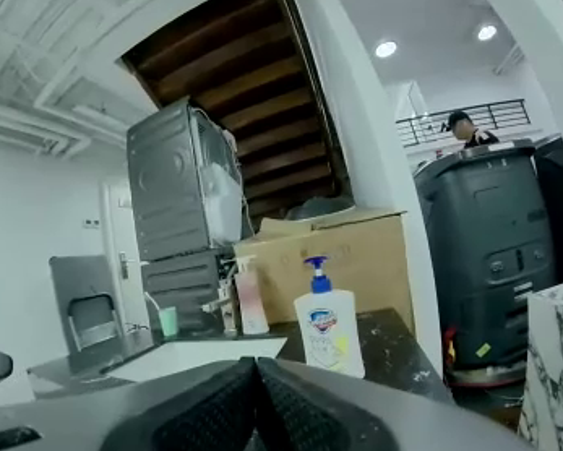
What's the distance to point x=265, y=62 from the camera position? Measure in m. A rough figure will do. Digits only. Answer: 1.78
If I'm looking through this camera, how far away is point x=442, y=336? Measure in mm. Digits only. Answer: 959
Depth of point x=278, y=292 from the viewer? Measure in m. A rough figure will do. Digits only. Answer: 0.75
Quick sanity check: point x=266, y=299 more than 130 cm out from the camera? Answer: no
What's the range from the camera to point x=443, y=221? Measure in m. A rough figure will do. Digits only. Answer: 0.99
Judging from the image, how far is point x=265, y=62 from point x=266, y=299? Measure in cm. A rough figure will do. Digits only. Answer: 185
